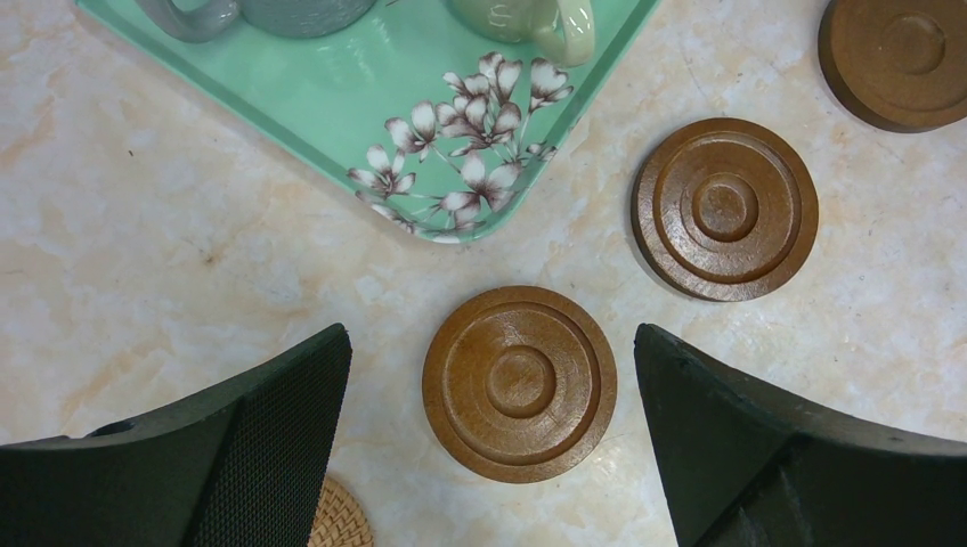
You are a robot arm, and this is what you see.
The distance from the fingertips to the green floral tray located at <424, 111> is 7.4 inches.
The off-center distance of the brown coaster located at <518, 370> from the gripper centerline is 0.6 inches to the right.
